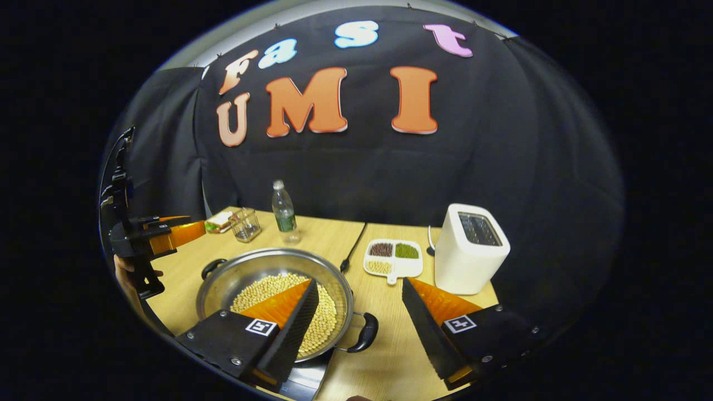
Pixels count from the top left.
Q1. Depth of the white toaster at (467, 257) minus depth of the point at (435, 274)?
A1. -10.4 cm

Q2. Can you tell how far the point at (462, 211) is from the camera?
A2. 38.5 cm

